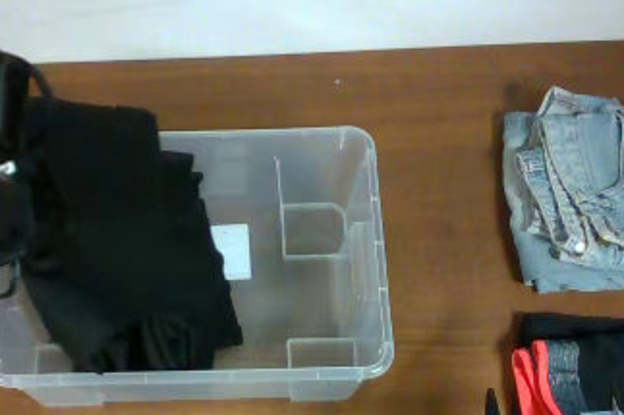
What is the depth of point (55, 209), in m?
0.67
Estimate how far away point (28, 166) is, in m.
0.67
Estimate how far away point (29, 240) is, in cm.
66.9
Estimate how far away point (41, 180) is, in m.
0.67
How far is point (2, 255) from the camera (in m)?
0.67
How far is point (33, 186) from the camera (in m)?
0.67
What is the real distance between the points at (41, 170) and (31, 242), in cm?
5.4
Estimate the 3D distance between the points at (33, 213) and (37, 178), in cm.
2.6
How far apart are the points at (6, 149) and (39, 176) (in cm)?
9.3
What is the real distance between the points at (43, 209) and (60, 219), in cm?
1.5
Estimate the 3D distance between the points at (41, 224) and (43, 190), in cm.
2.6
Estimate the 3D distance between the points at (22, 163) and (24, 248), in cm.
6.4
